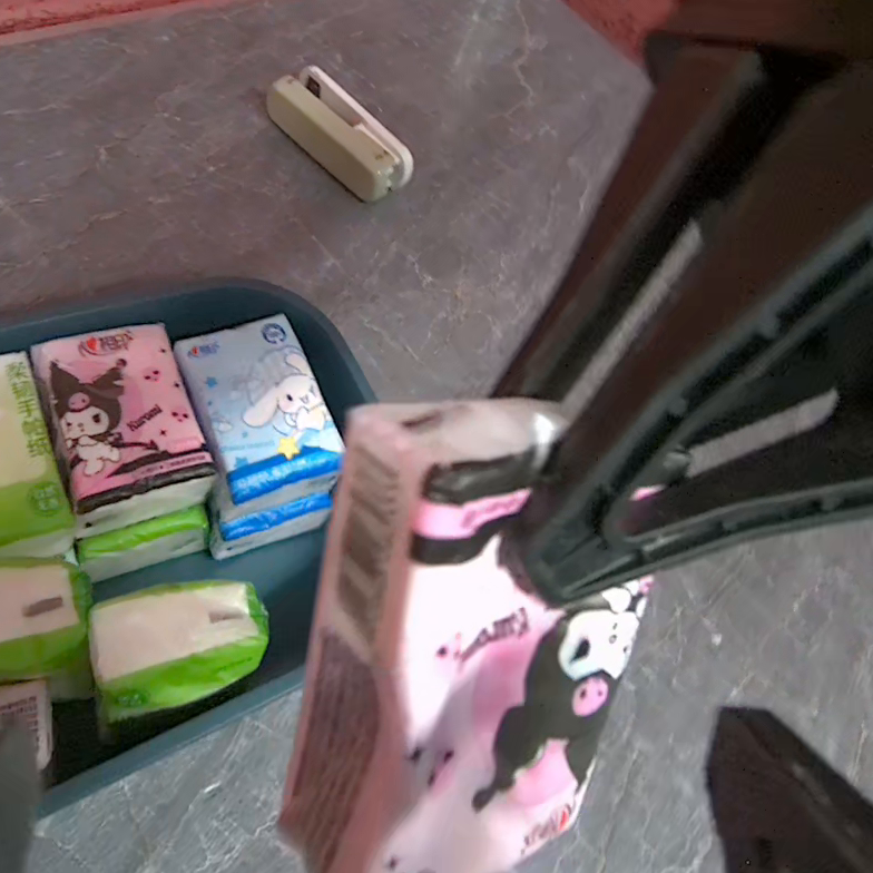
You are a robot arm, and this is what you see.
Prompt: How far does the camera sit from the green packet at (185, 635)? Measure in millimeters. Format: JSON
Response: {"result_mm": 237}

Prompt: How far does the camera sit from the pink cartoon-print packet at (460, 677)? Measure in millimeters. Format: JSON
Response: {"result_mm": 110}

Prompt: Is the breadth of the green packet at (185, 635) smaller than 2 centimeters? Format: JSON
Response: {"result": false}

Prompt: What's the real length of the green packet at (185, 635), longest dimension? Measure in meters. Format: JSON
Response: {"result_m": 0.054}

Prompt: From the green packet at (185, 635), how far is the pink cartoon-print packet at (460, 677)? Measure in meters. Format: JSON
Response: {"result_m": 0.153}

